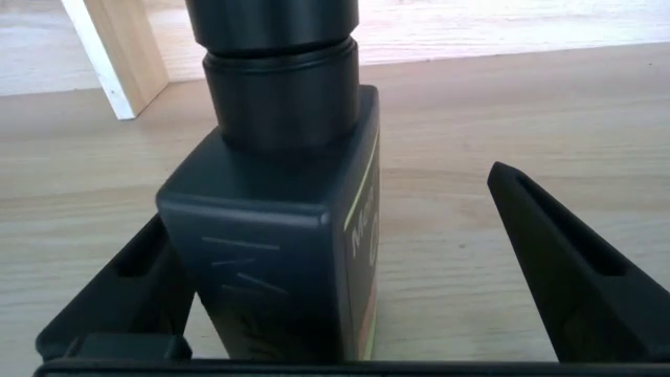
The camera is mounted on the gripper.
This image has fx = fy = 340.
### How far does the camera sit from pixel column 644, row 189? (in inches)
Roughly 8.0 inches from the viewpoint.

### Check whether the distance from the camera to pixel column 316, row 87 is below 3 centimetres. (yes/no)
No

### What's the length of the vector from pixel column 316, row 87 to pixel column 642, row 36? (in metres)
The distance is about 0.530 metres.

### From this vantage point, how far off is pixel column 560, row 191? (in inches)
It's about 8.1 inches away.

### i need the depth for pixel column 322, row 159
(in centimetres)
The camera is 6.4 centimetres from pixel column 322, row 159.

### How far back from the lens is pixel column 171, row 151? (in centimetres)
28.0 centimetres or so.

